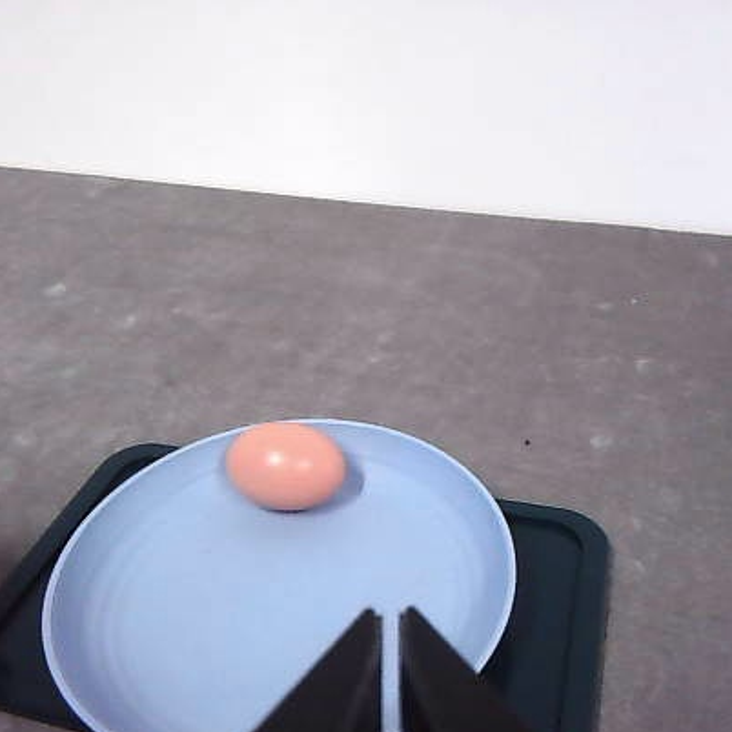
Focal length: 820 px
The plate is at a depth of 37 centimetres.
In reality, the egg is 6 centimetres wide.
